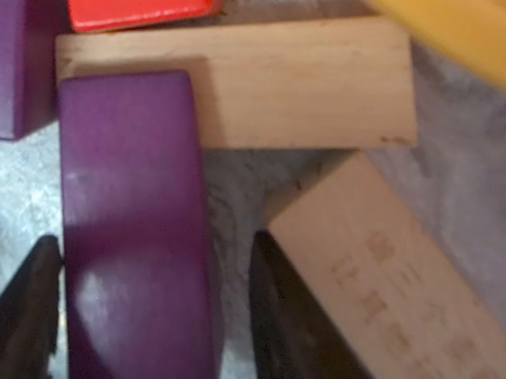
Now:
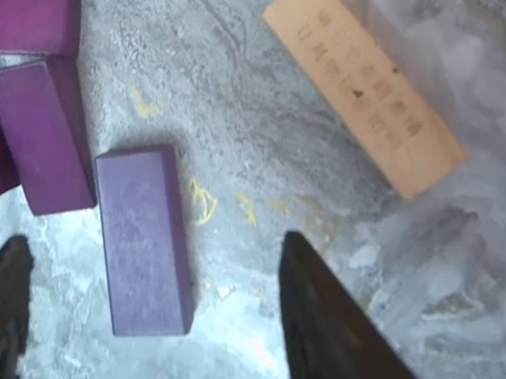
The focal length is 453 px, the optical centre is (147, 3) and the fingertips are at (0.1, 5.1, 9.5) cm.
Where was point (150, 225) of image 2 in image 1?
out of view
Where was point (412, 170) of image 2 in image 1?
out of view
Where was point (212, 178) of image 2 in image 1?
out of view
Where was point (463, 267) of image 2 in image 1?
out of view
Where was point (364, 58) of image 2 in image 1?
[454, 325]
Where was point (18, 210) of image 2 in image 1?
out of view
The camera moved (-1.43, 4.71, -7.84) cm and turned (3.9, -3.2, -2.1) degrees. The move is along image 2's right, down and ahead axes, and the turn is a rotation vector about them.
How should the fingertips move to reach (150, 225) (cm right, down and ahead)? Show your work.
Same point in image 1: out of view, so can't triangulate
Estimated depth ≈ 16.9 cm
Right of the camera ≈ 0.1 cm
Down from the camera ≈ 7.8 cm
Offset = (right, down, depth) - fingertips = (0.1, 7.8, 16.9) - (0.1, 5.1, 9.5) = (0.0, 2.7, 7.4) cm
Would closing now pinch that exact spot? no
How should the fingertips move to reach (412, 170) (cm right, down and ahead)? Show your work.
Same point in image 1: out of view, so can't triangulate
Estimated depth ≈ 14.9 cm
Right of the camera ≈ 8.7 cm
Down from the camera ≈ 5.2 cm
Offset = (right, down, depth) - fingertips = (8.7, 5.2, 14.9) - (0.1, 5.1, 9.5) = (8.6, 0.1, 5.4) cm
Would closing now pinch that exact spot? no
